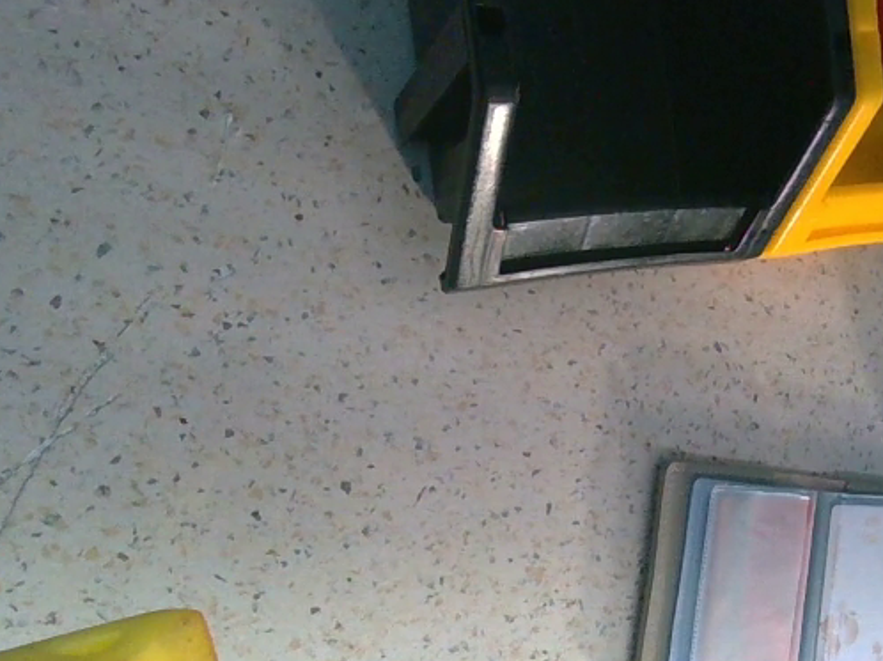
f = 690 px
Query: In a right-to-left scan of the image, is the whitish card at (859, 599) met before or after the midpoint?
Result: before
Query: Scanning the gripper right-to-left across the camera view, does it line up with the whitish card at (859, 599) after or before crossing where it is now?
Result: before
